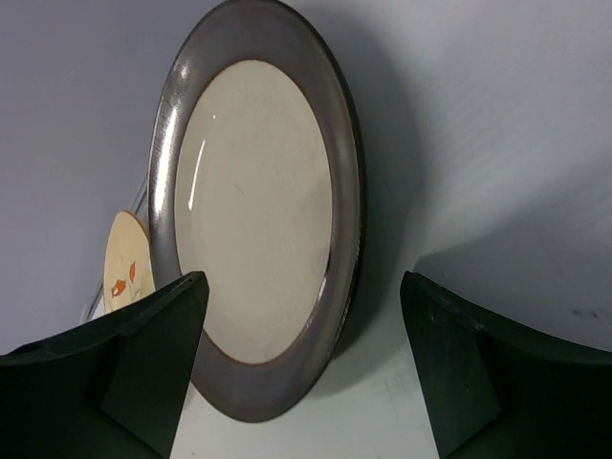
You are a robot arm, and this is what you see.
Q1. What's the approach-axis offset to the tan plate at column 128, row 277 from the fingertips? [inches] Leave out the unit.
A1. 5.7

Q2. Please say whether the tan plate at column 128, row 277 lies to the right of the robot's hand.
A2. no

